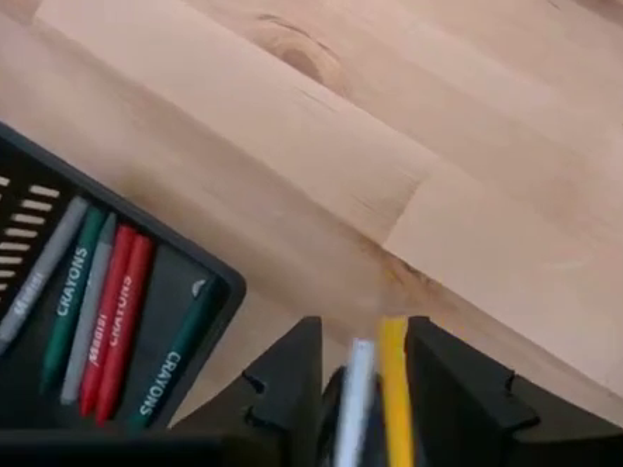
Left or right: which direction should I push the grey-blue crayon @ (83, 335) to widen its gap from the photo's centre line?
=> left
To move the grey-blue crayon off the picture by the shortest route, should it be slid right or left?
=> left
